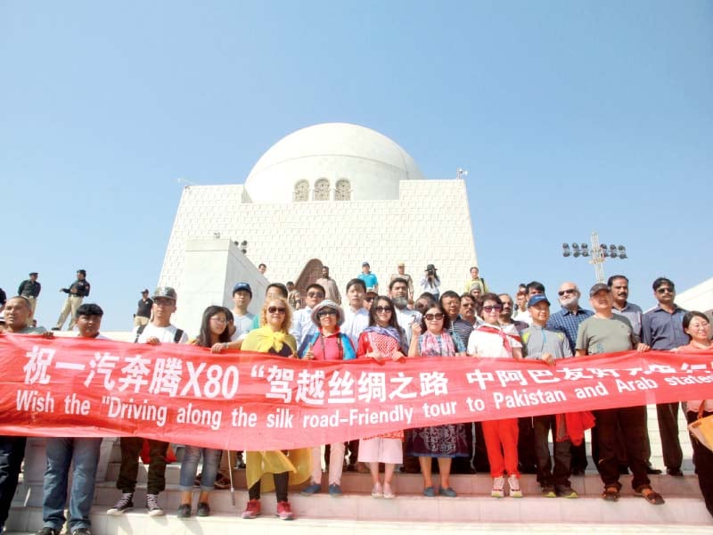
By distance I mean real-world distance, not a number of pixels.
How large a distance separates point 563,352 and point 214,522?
2961mm

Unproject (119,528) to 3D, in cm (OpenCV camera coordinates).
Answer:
(-161, 178, 312)

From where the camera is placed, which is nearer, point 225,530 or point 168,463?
point 225,530

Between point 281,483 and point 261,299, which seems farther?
point 261,299

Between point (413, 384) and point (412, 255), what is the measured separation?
42.6 feet

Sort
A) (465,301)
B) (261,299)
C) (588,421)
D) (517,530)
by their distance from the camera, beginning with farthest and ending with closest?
(261,299) > (465,301) > (588,421) > (517,530)

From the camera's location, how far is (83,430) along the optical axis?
10.8ft

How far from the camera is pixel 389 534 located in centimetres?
296

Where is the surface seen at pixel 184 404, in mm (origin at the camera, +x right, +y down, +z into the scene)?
(-1266, 1010, 3383)

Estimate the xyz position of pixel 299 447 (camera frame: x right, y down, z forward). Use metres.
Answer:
(-0.39, 1.25, 3.19)

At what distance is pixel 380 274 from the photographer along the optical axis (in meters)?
16.0

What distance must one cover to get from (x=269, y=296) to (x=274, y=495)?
5.49 feet

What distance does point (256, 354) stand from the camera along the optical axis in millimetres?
3521

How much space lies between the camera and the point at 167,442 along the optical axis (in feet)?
11.0

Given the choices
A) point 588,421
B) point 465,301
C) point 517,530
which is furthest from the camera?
point 465,301

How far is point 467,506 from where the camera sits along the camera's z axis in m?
3.22

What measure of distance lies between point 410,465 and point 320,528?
1.07 metres

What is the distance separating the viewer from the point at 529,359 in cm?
356

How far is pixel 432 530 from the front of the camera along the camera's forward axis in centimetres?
300

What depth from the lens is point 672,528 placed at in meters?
3.02

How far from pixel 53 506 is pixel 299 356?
1963 millimetres

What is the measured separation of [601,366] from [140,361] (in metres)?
3.53

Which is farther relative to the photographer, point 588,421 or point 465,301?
point 465,301
